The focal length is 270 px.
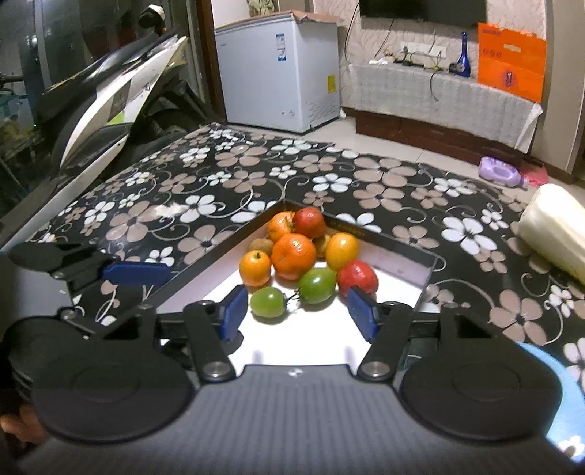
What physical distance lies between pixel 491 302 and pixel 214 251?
27.4 centimetres

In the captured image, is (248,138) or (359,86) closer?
(248,138)

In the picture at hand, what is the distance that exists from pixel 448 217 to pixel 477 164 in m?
1.427

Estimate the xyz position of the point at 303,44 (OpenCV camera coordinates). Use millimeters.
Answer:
(39, -1172, 1485)

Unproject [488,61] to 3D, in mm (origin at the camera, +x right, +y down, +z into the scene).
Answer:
(1050, -897, 1006)

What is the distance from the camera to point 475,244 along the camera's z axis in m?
0.272

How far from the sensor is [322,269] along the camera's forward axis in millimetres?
230

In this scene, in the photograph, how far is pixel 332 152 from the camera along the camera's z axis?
490mm

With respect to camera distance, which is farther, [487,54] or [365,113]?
[365,113]

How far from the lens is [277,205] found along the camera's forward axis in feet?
0.958

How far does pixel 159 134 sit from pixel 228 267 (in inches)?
43.84

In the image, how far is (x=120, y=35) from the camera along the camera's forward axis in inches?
69.02

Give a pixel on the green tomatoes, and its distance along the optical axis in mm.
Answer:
(268, 301), 212 mm

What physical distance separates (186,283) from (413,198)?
0.304 metres

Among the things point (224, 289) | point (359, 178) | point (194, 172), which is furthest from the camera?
point (194, 172)

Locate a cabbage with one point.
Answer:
(552, 227)

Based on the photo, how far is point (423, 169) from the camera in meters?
0.422

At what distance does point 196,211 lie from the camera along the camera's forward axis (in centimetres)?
37.1

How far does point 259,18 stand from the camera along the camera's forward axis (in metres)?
1.430
